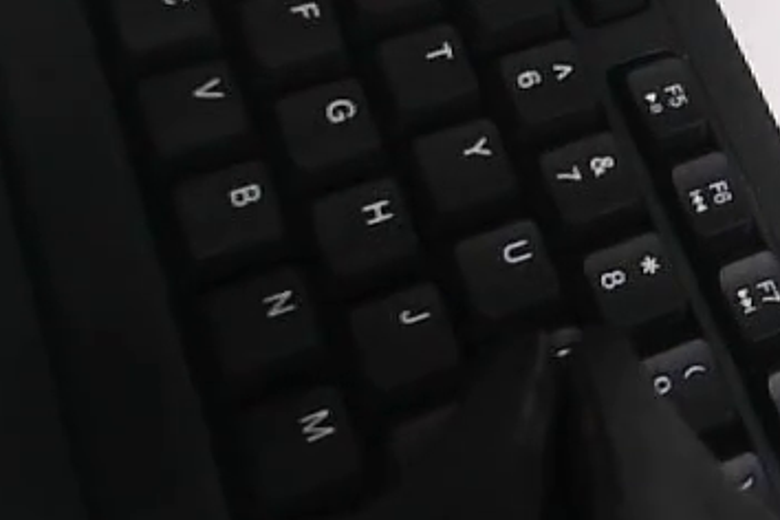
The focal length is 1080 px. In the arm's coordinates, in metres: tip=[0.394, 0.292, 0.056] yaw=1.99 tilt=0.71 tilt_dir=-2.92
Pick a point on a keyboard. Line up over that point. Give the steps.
Keyboard: pixel (296, 62)
Spot straight below the gripper: (497, 484)
Gap right in the picture ≈ -0.036 m
Gap up in the picture ≈ 0.067 m
Picture right, in the arm's axes = (cos(yaw), sin(yaw)) = (cos(1.99), sin(1.99)) = (-0.407, 0.913)
Picture up, in the arm's axes = (-sin(yaw), cos(yaw)) = (-0.913, -0.407)
Move = gap right · picture right + gap up · picture up = -0.036 · (-0.407, 0.913) + 0.067 · (-0.913, -0.407) = (-0.047, -0.060) m
Target = tip + move = (0.394, 0.292) + (-0.047, -0.060) = (0.347, 0.232) m
Distance to move = √((-0.047)² + (-0.060)²) = 0.076 m
Lined up already (within 0.02 m)? 0.076 ≥ 0.02, so no
